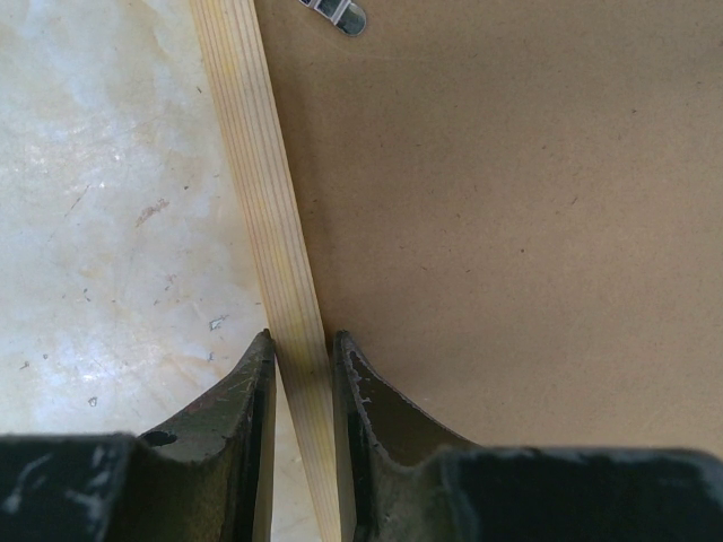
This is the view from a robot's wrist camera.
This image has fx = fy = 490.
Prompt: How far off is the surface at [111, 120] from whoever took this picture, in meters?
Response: 0.128 m

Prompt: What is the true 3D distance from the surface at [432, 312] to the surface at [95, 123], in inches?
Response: 4.4 in

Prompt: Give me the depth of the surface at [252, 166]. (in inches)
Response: 4.9 in

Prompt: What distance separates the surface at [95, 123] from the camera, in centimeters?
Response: 12.7 cm

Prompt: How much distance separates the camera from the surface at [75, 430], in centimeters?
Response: 14.7 cm

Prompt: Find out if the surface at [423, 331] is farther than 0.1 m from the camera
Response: yes

